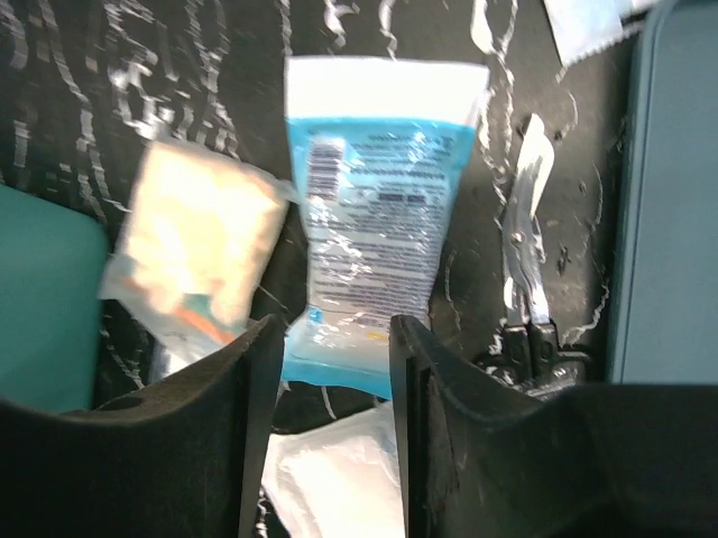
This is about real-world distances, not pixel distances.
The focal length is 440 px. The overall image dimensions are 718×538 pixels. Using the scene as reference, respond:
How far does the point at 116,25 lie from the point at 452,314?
0.238 metres

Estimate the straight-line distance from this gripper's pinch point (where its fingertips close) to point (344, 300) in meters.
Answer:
0.066

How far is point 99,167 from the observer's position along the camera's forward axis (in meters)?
0.258

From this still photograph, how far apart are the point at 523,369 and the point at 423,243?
0.084 metres

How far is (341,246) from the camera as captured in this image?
21.2 centimetres

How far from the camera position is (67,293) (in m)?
0.243

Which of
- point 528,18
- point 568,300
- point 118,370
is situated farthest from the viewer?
point 118,370

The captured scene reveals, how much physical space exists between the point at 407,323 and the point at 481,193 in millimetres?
107

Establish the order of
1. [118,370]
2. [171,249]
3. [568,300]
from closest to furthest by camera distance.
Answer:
[568,300], [171,249], [118,370]

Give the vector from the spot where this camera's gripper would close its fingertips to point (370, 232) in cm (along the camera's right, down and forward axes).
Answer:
(1.3, -3.6, 5.9)

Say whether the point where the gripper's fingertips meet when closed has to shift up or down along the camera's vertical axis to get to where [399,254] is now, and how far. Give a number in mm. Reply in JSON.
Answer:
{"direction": "up", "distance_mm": 25}

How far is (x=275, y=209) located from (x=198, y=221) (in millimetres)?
43

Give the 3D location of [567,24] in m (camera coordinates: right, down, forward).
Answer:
(0.088, -0.106, 0.186)

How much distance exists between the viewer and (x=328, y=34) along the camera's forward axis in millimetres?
212

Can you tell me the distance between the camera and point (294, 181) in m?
0.230

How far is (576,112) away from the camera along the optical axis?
194 millimetres

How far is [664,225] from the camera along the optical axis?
7.61 inches

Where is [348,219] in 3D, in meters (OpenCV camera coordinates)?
(-0.005, -0.026, 0.209)

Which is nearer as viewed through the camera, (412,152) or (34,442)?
(34,442)

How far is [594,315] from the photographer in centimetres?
21.1

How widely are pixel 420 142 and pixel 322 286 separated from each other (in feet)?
0.266

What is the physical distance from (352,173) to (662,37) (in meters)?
0.140

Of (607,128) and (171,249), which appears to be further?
(171,249)

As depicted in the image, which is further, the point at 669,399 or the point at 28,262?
the point at 28,262

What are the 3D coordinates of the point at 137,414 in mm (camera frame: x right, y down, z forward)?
(-32, 20, 63)

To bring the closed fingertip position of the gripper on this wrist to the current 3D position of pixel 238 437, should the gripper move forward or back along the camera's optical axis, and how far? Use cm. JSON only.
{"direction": "back", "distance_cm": 6.4}

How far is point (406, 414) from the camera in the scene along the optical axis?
10.1 cm
